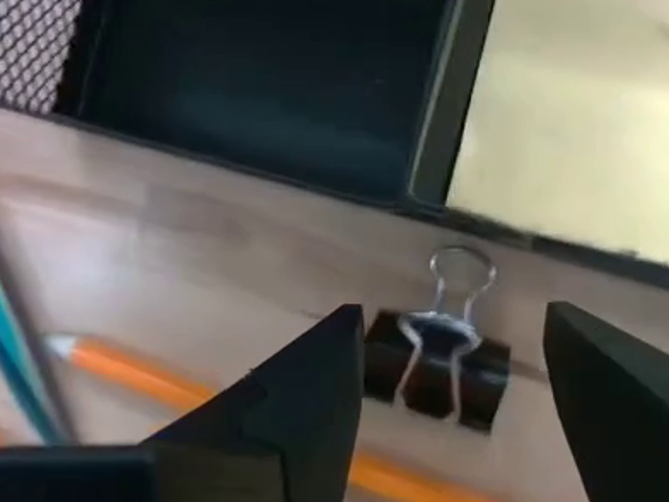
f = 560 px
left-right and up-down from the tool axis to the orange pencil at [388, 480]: 1.7 centimetres left, 4.5 centimetres down
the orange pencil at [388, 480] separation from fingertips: 4.9 centimetres
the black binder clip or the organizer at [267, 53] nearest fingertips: the black binder clip
